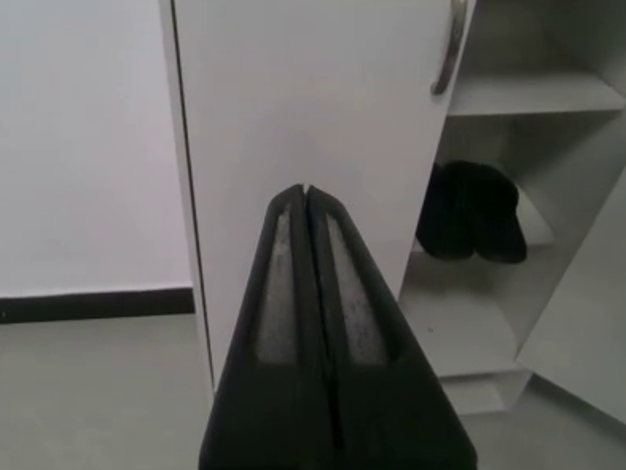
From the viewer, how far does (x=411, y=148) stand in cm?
46.7

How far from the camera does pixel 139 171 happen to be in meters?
0.715

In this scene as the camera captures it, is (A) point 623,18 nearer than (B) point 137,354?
Yes

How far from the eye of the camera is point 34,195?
0.713 metres

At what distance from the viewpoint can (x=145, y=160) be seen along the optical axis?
0.705 m

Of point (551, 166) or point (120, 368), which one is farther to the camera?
point (120, 368)

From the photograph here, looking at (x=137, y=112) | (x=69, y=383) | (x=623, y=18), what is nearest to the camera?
(x=623, y=18)

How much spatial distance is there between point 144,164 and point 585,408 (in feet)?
2.604

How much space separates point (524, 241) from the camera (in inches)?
26.87

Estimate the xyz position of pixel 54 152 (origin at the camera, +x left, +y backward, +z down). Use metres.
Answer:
(0.349, -0.671, -0.112)

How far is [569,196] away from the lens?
652mm

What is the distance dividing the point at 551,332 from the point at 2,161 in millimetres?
761

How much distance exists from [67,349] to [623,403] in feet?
2.690

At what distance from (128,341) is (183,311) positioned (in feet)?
0.354

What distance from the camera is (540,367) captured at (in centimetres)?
74.2

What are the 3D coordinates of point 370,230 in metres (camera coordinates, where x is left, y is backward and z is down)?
(-0.055, -0.524, -0.005)

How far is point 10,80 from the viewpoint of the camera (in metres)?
0.596

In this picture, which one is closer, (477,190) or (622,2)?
(622,2)

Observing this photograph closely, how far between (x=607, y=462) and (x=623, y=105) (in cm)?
56.3

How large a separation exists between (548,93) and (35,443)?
82.2 cm

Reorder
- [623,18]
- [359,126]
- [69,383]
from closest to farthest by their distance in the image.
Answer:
[359,126] < [623,18] < [69,383]

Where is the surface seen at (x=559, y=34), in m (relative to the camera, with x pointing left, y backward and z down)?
(-0.297, -0.656, -0.244)

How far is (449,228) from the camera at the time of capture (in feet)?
2.182
